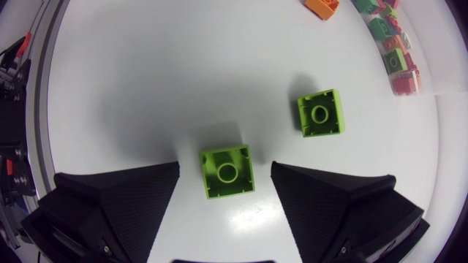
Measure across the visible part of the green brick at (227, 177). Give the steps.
Real size ≈ 3.2 cm
Edge pixels: (223, 148), (231, 195)
Apparent size = √((231 − 223)² + (195 − 148)²) = 48 px
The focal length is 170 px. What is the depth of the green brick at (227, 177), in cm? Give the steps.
Distance from the camera = focal length × real size ÷ apparent size = 170 × 3.2 ÷ 48 = 11.3 cm
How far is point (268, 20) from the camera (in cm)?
13.3
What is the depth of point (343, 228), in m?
0.038
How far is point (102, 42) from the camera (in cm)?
11.9
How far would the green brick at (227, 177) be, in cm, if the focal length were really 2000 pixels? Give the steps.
Distance from the camera = focal length × real size ÷ apparent size = 2000 × 3.2 ÷ 48 = 133.3 cm
